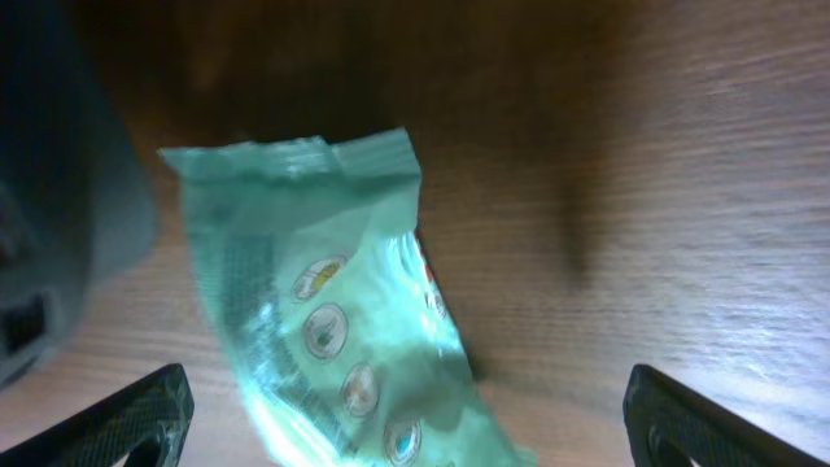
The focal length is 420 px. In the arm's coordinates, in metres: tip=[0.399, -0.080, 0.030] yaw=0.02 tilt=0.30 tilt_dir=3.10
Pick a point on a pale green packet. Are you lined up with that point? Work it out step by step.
Pale green packet: at (358, 361)
Going straight down, the gripper lands at: (440, 317)
Error right in the picture: about -0.015 m
Error up in the picture: about -0.002 m
Picture right, in the arm's axes = (cos(yaw), sin(yaw)) = (cos(0.02), sin(0.02)) = (1.000, 0.020)
Picture up, in the arm's axes = (-sin(yaw), cos(yaw)) = (-0.020, 1.000)
Move = error right * picture right + error up * picture up = -0.015 * (1.000, 0.020) + (-0.002) * (-0.020, 1.000) = (-0.015, -0.002) m
New position = tip + move = (0.399, -0.080) + (-0.015, -0.002) = (0.384, -0.082) m
Length of the move = sqrt((-0.015)^2 + (-0.002)^2) = 0.015 m
Lined up (within 0.02 m)? 0.015 < 0.02, so yes
